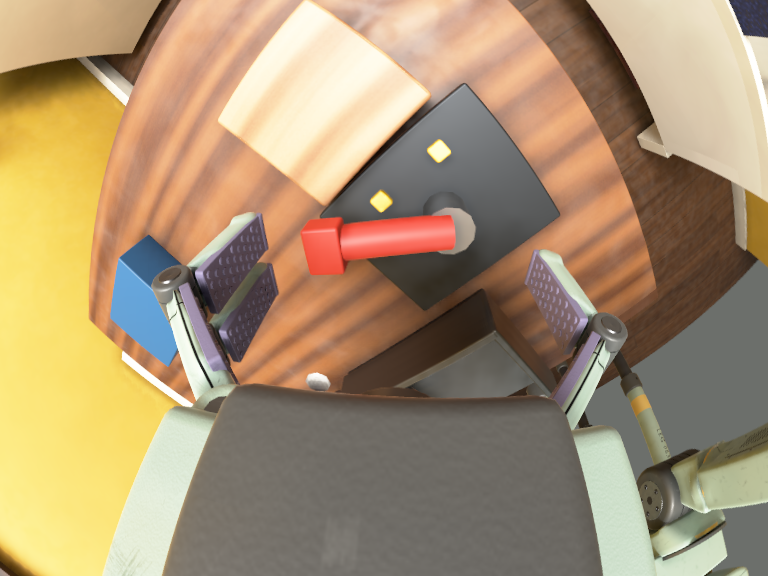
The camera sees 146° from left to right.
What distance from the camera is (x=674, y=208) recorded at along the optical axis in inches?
34.19

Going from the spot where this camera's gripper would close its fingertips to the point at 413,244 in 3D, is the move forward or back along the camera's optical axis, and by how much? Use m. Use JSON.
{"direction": "forward", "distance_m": 0.037}

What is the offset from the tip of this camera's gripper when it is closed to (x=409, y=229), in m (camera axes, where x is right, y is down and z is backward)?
(0.007, -0.020, -0.035)

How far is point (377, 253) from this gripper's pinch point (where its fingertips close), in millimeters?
42

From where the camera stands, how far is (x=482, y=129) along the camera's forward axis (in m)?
0.168

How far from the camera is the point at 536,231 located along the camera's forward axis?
20.5 cm

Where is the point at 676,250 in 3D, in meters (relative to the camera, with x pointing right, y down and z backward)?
(1.445, -0.185, -0.978)

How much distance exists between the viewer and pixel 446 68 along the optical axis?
0.514 ft

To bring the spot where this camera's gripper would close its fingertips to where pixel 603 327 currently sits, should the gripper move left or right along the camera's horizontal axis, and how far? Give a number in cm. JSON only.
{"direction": "right", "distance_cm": 6.5}

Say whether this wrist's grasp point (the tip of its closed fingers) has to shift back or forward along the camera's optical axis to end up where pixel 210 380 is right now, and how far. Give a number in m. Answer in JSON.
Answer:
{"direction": "back", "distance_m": 0.076}

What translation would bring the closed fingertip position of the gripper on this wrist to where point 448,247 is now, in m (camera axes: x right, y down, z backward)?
(0.031, -0.011, -0.042)

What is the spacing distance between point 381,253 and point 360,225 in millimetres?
20

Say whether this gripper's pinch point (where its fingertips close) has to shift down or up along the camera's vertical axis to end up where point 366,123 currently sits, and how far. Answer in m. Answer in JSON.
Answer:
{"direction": "up", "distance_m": 0.083}

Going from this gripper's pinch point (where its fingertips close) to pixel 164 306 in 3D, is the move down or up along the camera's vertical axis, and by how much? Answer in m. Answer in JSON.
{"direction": "down", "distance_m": 0.019}

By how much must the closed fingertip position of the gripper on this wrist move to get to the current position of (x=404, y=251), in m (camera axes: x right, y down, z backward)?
(0.005, -0.008, -0.041)

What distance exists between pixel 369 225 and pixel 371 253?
0.016 m

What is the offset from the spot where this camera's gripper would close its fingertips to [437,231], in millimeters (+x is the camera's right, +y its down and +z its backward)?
(23, -19, -35)

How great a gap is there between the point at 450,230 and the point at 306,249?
0.272 ft

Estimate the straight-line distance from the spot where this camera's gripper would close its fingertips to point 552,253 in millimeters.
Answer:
69

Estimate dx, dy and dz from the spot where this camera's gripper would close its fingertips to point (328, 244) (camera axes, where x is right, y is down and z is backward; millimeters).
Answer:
(-38, -11, -32)
